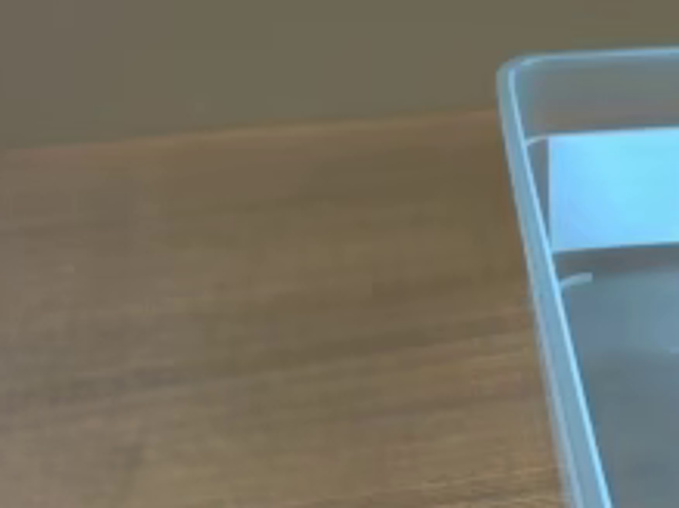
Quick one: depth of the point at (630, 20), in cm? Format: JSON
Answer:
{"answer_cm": 58.9}
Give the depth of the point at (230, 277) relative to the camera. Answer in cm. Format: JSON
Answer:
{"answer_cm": 48.4}
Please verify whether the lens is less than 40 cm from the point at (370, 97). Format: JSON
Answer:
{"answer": false}
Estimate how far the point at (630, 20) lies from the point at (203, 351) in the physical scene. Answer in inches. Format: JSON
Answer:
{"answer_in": 12.9}
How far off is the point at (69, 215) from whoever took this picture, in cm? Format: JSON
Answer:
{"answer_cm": 56.0}
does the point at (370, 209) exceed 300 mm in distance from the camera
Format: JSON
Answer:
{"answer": true}
